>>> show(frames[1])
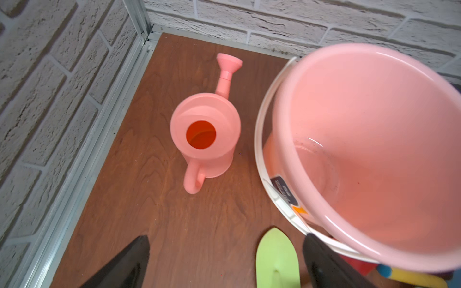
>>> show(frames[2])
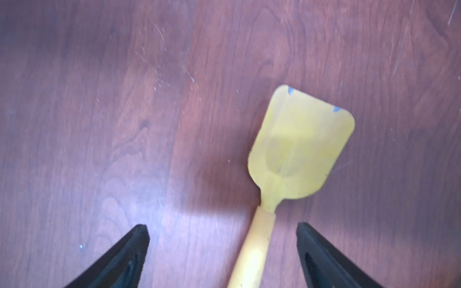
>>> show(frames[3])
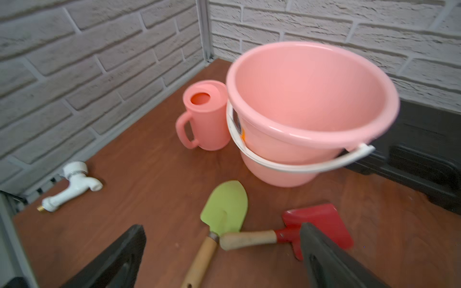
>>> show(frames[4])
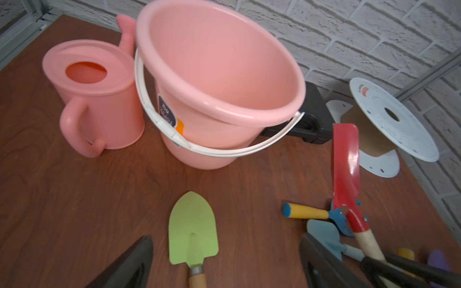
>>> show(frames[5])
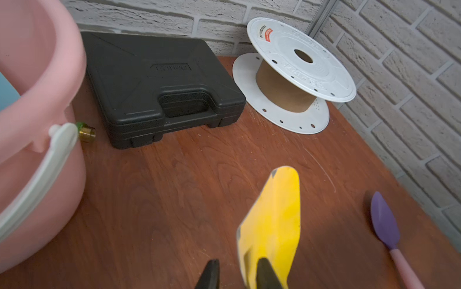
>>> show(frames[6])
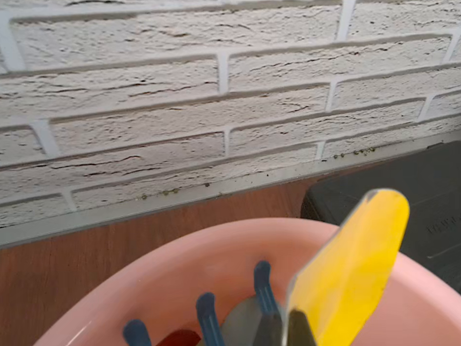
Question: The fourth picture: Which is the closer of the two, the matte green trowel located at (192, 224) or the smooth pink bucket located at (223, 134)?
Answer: The smooth pink bucket.

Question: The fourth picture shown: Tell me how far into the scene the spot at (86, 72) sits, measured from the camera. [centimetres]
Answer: 20.7 cm.

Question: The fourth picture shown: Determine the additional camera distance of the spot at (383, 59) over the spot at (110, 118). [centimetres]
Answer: 32.1 cm.

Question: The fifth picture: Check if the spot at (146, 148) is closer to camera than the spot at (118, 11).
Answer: Yes.

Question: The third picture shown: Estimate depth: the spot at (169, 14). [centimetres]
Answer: 51.1 cm.

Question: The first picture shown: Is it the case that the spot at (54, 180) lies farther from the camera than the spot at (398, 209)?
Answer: Yes.

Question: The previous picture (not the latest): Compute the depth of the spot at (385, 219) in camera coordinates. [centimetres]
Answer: 39.0 cm.

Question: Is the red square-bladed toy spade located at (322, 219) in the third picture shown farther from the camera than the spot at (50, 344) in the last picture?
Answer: Yes.

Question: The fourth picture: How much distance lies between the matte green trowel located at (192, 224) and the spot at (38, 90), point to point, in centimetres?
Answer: 34.2 cm.

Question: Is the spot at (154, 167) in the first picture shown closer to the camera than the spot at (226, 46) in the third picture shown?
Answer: Yes.

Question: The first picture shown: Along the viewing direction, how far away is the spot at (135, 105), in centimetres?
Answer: 36.1 cm.

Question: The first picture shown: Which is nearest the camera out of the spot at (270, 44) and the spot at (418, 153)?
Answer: The spot at (418, 153).

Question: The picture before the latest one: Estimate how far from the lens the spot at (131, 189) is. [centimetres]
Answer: 26.9 cm.

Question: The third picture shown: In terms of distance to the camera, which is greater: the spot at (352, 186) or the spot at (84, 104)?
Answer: The spot at (84, 104).

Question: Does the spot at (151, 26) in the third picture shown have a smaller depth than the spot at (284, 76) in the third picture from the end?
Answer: No.

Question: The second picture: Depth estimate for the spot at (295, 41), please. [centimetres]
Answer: 15.9 cm.

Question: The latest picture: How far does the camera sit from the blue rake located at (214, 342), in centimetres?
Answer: 17.1 cm.

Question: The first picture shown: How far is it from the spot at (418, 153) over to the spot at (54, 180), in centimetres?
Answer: 56.5 cm.

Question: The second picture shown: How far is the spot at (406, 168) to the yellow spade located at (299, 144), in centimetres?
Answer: 11.1 cm.

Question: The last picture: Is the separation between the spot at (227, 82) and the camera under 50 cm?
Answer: Yes.

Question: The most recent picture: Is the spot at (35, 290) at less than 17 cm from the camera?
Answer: No.

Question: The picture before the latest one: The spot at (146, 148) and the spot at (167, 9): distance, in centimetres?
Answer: 30.9 cm.

